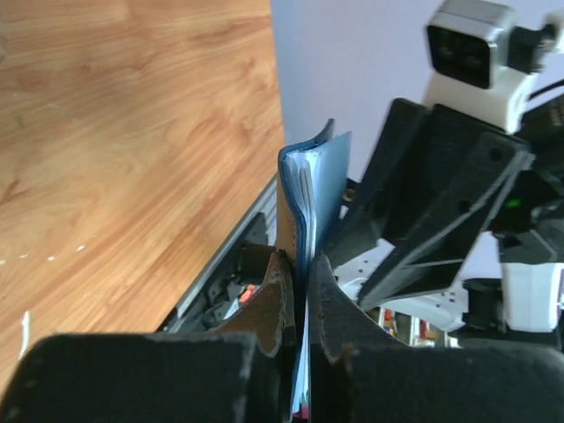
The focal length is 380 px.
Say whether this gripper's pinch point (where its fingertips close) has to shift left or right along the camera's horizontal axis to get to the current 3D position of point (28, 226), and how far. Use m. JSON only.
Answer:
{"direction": "left", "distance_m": 0.182}

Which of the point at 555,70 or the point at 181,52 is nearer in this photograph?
the point at 181,52

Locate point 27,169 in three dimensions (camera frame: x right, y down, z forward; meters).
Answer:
(-0.171, -0.028, 0.267)

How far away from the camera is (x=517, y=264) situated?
379mm

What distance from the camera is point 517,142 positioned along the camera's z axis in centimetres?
19.9

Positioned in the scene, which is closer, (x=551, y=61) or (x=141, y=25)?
(x=141, y=25)

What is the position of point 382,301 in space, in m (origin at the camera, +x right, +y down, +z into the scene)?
(0.058, 0.052, 0.217)

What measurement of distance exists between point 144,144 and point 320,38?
42.5 centimetres

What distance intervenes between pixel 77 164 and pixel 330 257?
21.3 cm

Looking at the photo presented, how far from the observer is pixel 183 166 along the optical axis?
437 mm

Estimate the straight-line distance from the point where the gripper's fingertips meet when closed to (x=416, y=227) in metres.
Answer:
0.09

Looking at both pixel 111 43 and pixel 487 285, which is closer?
pixel 111 43

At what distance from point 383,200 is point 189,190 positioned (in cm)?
27.0

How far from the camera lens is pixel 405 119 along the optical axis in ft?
0.76

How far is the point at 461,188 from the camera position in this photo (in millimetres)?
206

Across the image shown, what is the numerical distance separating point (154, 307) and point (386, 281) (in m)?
0.28

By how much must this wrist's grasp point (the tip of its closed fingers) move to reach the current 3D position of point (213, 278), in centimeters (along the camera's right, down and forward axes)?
(-9.9, 7.0, 36.6)

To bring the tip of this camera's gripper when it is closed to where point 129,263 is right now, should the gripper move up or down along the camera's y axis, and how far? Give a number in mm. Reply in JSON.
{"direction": "down", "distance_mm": 31}

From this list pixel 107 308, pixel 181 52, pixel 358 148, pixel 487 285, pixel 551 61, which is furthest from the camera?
pixel 358 148

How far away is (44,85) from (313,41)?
50.2 centimetres

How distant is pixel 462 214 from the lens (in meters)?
0.20

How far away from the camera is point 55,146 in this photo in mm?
285

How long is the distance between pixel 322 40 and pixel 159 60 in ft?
1.23

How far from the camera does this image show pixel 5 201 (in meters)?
0.26

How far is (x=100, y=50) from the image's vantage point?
315mm

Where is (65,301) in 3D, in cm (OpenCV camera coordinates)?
(-16.7, 7.0, 30.3)

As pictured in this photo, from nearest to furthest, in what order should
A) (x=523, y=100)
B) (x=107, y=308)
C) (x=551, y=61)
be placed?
(x=523, y=100) → (x=107, y=308) → (x=551, y=61)
